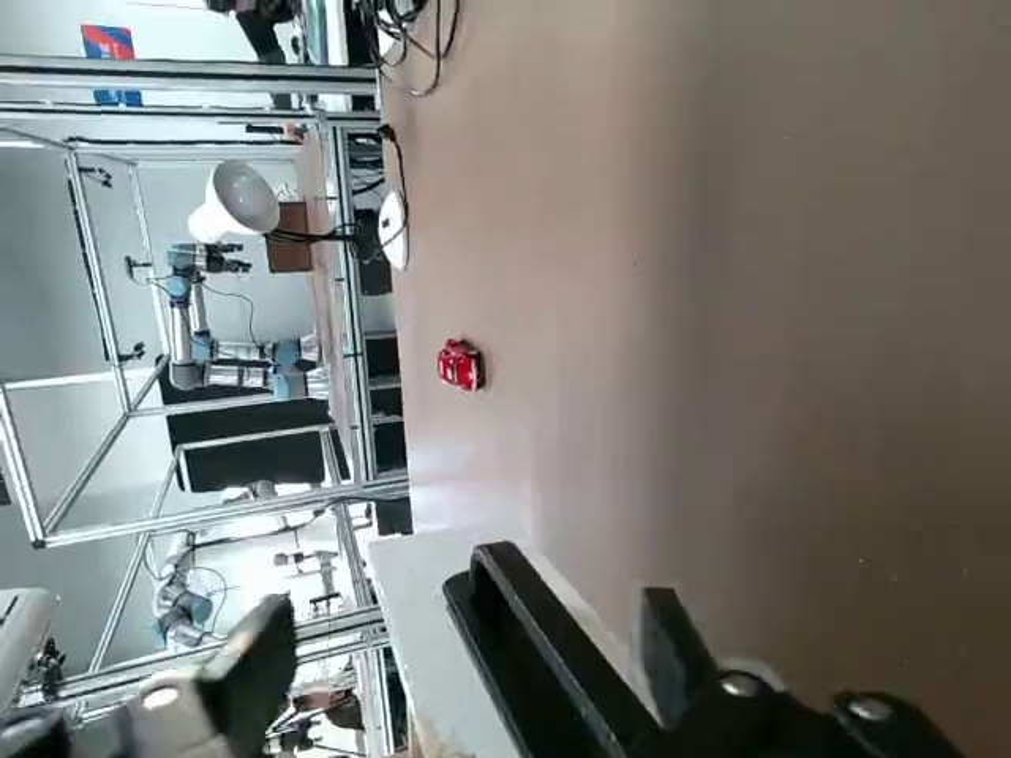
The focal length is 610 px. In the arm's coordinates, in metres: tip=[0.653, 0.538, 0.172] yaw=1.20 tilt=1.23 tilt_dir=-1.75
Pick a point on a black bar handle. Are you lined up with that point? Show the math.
Black bar handle: at (547, 648)
Spot straight below the gripper: (952, 485)
Error right in the picture ≈ -0.006 m
Error up in the picture ≈ -0.028 m
Picture right, in the arm's axes = (cos(yaw), sin(yaw)) = (cos(1.20), sin(1.20)) = (0.362, 0.932)
Picture up, in the arm's axes = (-sin(yaw), cos(yaw)) = (-0.932, 0.362)
Move = error right × picture right + error up × picture up = -0.006 × (0.362, 0.932) + (-0.028) × (-0.932, 0.362) = (0.024, -0.016) m
Goal = tip + move = (0.653, 0.538) + (0.024, -0.016) = (0.677, 0.522) m
Distance to move = √(0.024² + (-0.016)²) = 0.029 m
Lined up (within 0.02 m)? 0.029 ≥ 0.02, so no
